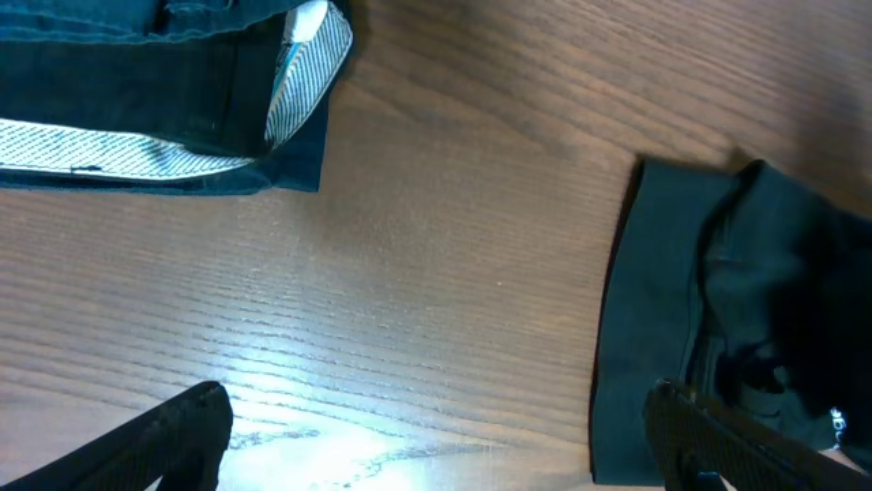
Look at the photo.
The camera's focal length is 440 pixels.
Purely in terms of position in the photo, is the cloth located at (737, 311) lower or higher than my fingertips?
Higher.
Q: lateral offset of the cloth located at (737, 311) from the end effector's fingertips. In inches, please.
Right 8.1 in.
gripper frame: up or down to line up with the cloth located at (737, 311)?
Down.
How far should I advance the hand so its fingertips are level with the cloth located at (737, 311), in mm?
181 mm.
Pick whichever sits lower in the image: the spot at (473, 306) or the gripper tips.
The gripper tips.
